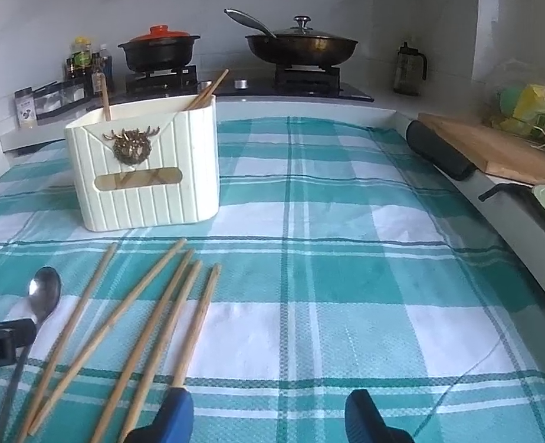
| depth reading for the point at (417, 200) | 45.2 centimetres |
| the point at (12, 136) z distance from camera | 79.5 centimetres |
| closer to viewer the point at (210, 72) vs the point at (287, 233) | the point at (287, 233) |
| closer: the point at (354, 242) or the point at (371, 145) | the point at (354, 242) |
